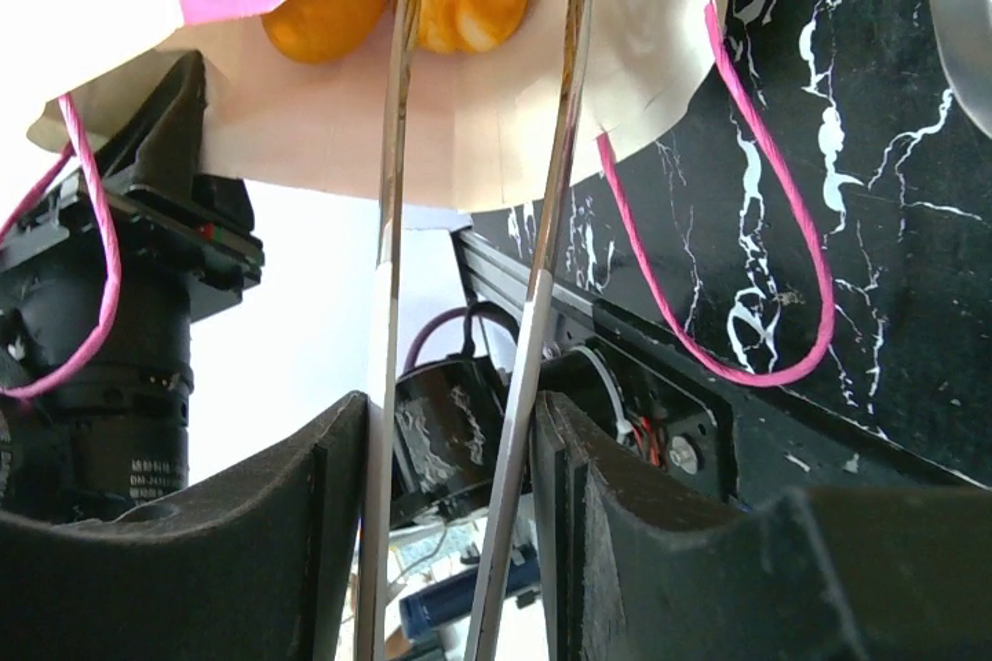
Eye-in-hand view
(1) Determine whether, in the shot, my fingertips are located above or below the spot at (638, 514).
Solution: above
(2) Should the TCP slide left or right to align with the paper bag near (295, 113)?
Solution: left
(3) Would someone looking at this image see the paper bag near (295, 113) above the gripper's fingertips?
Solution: yes
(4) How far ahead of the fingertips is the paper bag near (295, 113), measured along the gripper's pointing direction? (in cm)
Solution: 16.0 cm
